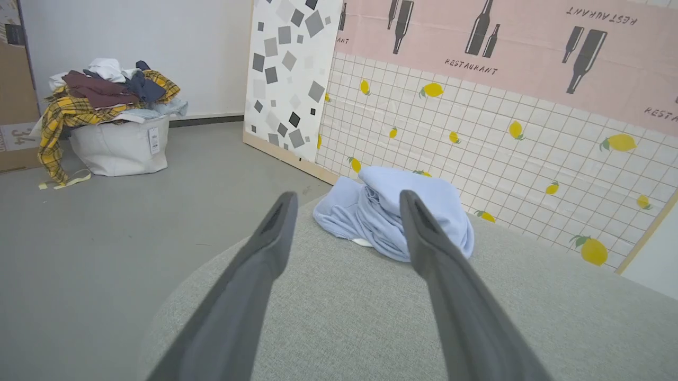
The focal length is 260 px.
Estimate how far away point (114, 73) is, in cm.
98.5
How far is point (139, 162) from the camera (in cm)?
112.4
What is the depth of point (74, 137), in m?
1.03
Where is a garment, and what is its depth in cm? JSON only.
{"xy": [356, 212], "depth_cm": 39.0}
